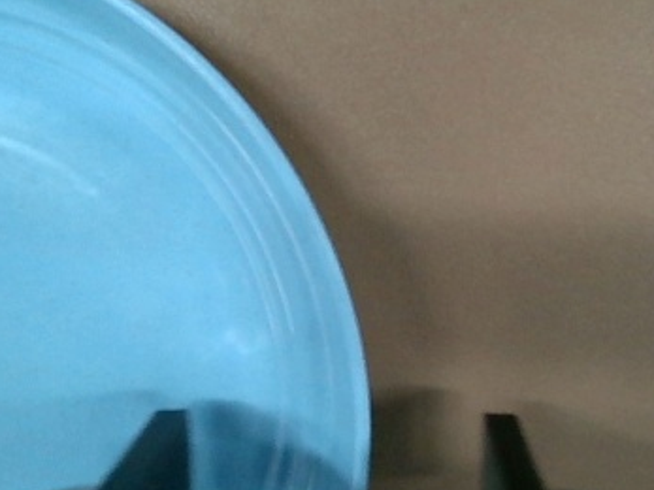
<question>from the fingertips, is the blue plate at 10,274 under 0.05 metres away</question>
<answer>No</answer>
